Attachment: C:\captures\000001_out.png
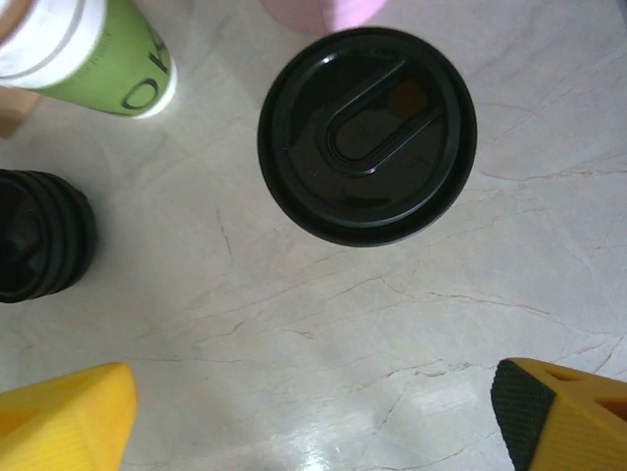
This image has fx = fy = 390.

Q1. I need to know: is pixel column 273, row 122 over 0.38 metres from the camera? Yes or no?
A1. No.

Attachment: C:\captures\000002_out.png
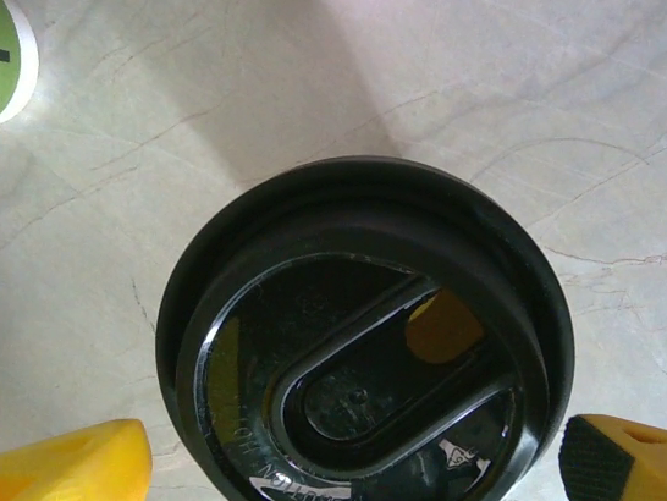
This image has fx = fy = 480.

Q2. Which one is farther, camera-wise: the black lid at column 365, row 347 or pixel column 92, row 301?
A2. Pixel column 92, row 301.

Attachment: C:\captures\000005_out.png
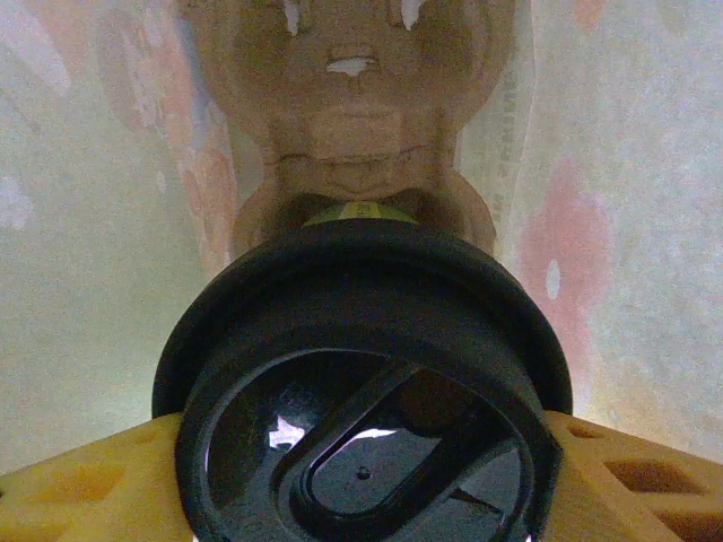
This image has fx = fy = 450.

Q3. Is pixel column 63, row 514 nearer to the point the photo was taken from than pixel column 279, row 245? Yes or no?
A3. Yes.

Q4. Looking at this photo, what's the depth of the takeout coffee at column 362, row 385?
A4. Approximately 0.078 metres.

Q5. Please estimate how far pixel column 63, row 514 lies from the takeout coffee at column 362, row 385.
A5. Approximately 0.046 metres.

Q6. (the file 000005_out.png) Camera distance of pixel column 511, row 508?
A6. Approximately 0.079 metres.

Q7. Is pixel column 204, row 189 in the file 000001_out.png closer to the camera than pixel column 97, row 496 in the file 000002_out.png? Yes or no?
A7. No.

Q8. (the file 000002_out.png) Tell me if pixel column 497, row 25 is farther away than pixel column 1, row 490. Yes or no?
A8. Yes.

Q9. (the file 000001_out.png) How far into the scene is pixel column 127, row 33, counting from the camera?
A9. Approximately 0.208 metres.

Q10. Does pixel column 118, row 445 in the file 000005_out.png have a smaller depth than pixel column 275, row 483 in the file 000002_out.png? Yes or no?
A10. Yes.

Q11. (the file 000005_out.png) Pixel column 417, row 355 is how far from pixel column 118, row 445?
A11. Approximately 0.054 metres.

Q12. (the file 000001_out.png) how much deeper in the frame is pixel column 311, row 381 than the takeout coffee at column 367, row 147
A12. Approximately 0.127 metres.

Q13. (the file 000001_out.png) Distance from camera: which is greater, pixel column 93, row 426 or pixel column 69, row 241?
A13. Pixel column 69, row 241.

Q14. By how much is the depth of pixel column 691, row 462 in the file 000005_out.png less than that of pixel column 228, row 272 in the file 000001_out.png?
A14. 0.213 metres.

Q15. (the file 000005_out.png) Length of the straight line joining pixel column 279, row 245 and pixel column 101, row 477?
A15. Approximately 0.047 metres.

